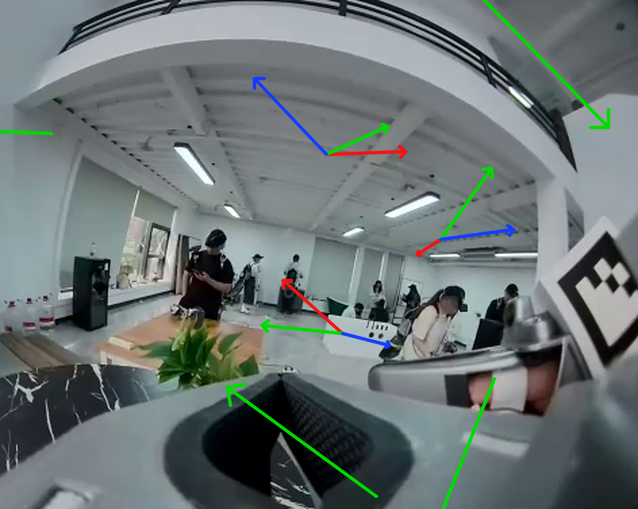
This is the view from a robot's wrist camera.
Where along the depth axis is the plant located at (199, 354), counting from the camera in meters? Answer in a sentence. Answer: The depth is 0.31m.
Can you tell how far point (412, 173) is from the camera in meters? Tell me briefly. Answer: Somewhere near 2.64m.
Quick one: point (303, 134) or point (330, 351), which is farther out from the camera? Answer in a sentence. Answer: Point (330, 351) is further away.
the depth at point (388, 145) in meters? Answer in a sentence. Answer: Its depth is about 2.00m.
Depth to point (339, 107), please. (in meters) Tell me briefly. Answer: 1.76m.
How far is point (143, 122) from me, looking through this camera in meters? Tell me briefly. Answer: About 1.77m.
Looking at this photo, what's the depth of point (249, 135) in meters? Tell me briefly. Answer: Looks like 2.27m.
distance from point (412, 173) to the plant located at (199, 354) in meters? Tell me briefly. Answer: Just about 3.05m.
